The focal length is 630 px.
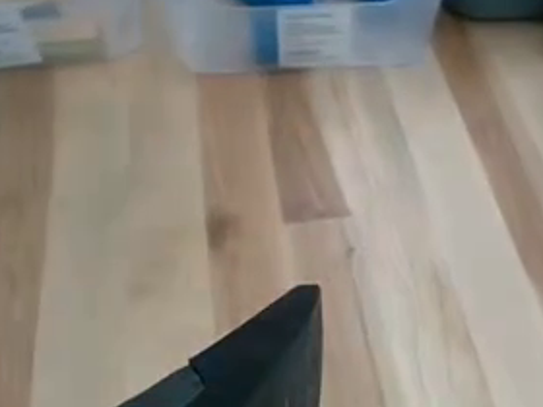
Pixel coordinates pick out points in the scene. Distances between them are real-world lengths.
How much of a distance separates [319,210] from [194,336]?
104 mm

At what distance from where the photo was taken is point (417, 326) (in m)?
0.33

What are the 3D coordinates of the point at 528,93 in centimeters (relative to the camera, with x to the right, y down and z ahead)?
(18.7, -8.0, 43.3)

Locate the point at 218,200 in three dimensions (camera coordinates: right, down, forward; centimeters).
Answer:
(-3.0, -0.2, 39.0)

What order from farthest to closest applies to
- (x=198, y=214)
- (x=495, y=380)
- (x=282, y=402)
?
(x=198, y=214), (x=495, y=380), (x=282, y=402)

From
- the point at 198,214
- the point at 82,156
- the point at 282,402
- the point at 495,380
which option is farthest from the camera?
the point at 82,156

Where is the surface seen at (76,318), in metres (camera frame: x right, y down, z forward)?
(-0.099, 0.060, 0.347)

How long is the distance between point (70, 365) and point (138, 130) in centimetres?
16.0

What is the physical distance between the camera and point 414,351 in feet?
1.05

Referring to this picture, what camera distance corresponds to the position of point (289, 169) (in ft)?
1.32

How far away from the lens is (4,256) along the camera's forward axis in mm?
373

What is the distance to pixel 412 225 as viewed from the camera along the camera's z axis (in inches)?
14.54

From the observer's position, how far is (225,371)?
0.08 m

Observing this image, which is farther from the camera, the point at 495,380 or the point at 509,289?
the point at 509,289

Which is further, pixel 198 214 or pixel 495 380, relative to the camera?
pixel 198 214

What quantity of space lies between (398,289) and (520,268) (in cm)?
7.4

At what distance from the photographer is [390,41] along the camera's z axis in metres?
0.44

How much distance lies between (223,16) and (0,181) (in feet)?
0.55

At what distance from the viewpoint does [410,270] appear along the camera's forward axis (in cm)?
35.1

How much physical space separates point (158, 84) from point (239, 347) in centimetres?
39.2

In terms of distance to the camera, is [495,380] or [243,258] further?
[243,258]

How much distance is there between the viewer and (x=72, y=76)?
0.46 meters

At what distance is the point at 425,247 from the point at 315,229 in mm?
66
